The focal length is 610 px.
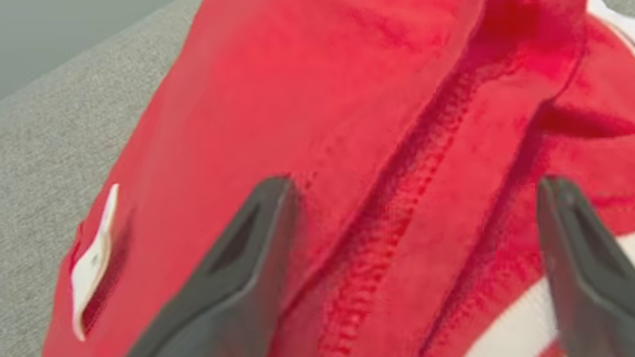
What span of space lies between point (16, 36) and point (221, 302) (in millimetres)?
560

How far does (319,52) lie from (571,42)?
0.179ft

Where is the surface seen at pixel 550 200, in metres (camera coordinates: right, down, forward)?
(0.037, 0.004, 0.093)

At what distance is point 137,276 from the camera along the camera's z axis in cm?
13.9

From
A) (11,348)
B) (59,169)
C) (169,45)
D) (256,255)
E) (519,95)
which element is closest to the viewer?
(256,255)

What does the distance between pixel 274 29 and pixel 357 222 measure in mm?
52

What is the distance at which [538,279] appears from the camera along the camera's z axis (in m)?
0.106

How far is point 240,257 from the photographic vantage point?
3.47 inches

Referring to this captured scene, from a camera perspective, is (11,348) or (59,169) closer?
(11,348)

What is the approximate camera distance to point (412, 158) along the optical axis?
0.365 ft

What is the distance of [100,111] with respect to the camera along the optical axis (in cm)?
27.9

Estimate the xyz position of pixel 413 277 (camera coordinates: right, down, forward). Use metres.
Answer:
(0.017, 0.017, 0.105)

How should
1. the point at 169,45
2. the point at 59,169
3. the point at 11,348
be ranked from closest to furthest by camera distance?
the point at 11,348 < the point at 59,169 < the point at 169,45

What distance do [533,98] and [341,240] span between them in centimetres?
4.6

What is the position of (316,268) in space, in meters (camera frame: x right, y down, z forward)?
(0.000, 0.016, 0.107)

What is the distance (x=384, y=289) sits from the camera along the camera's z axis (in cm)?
10.5

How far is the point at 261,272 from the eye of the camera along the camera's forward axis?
0.085 m

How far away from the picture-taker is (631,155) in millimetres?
114

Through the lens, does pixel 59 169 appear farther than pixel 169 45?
No

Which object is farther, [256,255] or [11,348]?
[11,348]

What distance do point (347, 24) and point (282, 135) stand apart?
0.028 m

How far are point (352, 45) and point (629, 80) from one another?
6.8 centimetres

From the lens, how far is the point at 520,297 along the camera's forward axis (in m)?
0.106
